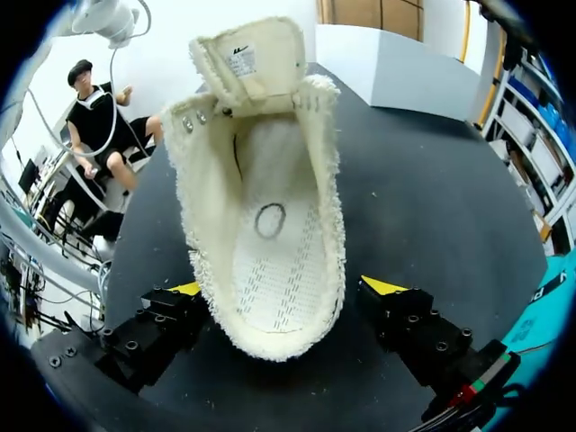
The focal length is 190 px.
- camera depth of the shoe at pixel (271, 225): 0.137 meters.
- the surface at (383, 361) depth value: 0.087 meters.
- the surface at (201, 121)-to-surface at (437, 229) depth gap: 0.034 meters.
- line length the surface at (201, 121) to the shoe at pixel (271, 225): 0.087 meters.
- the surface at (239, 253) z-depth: 0.126 meters.
